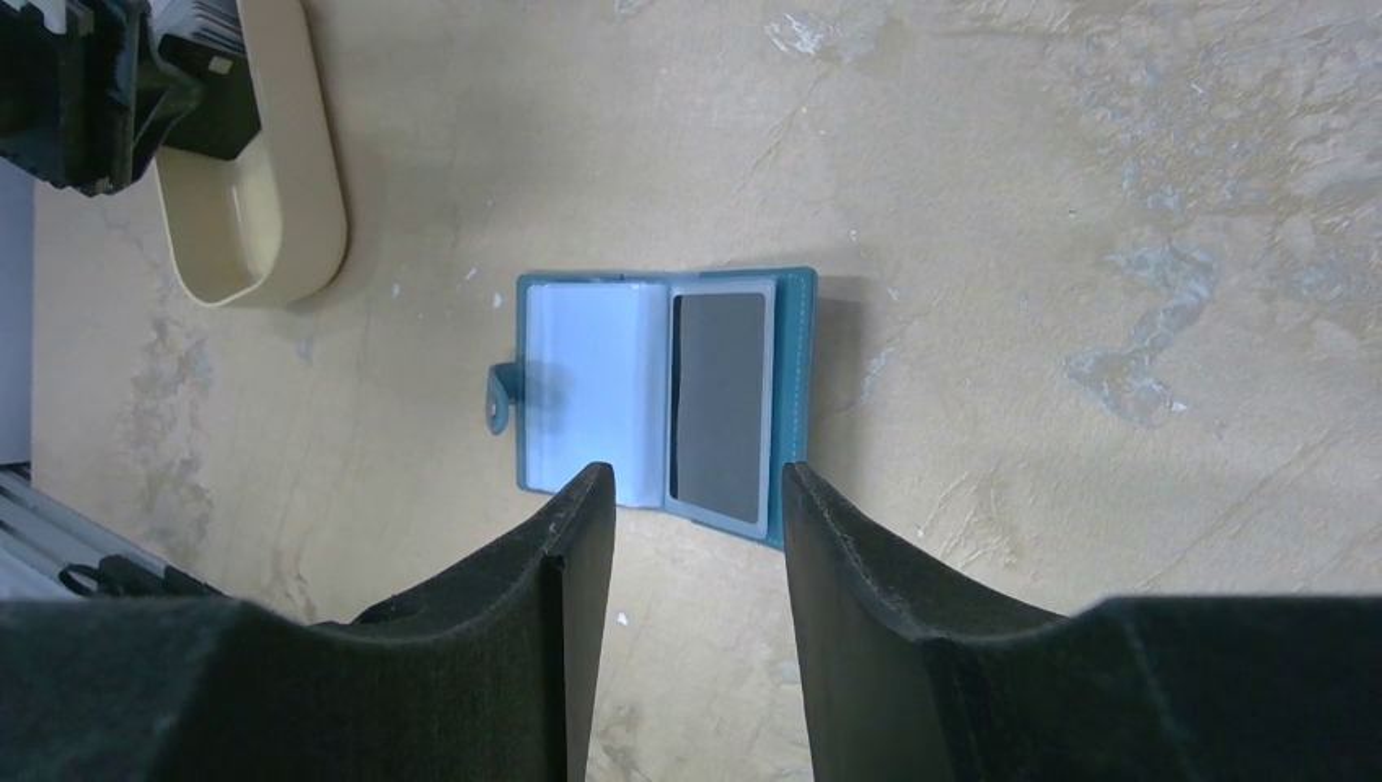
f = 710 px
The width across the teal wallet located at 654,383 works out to 10 centimetres.
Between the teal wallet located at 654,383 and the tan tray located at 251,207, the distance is 30 centimetres.
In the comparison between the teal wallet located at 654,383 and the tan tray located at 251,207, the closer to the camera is the teal wallet.
